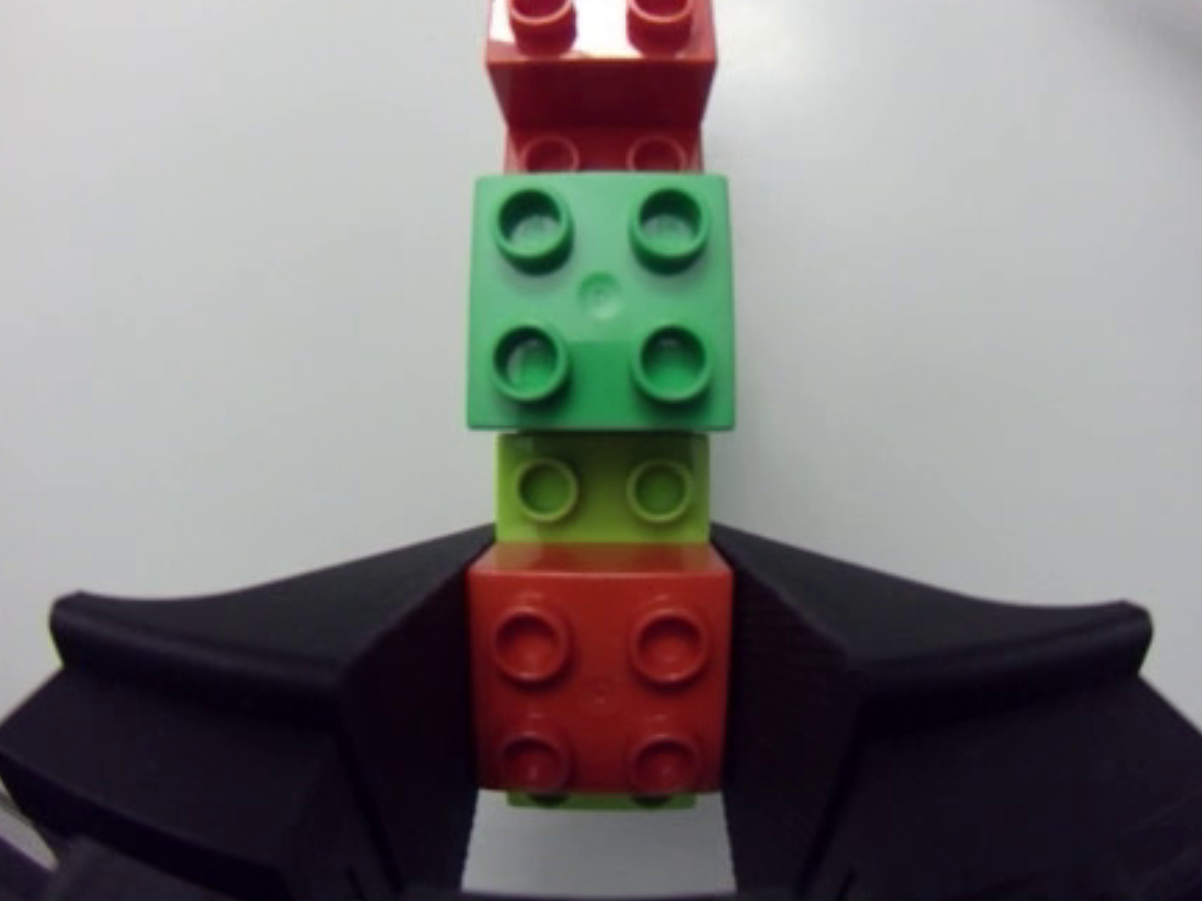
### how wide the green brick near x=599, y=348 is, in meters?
Roughly 0.032 m.

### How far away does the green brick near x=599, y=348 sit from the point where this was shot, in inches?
Roughly 3.0 in.

